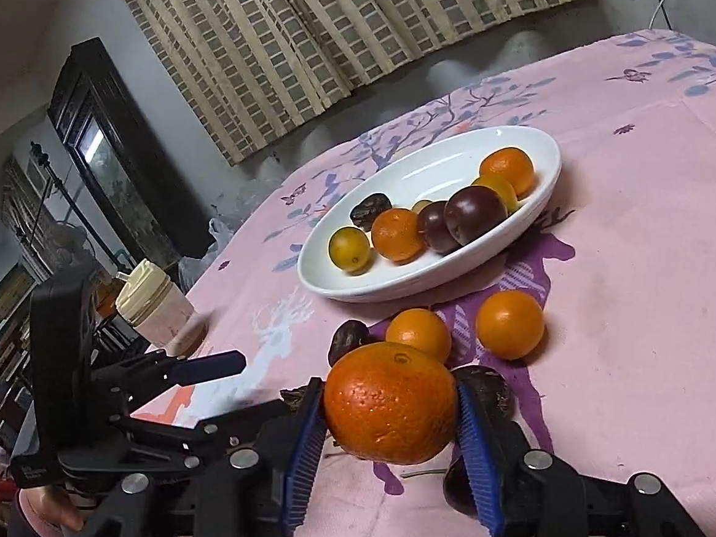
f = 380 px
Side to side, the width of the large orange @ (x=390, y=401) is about 40 mm.
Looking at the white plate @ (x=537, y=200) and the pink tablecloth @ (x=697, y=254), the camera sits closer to the pink tablecloth.
